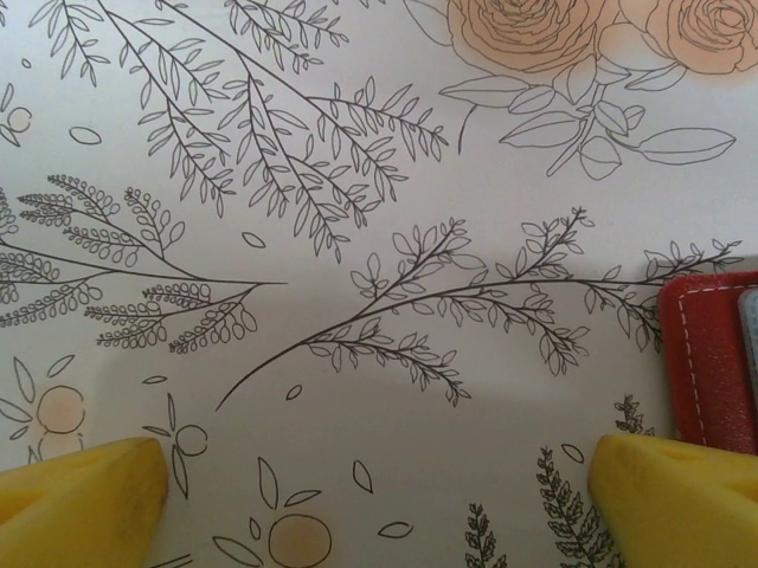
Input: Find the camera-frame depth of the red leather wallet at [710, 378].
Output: 8.7 cm.
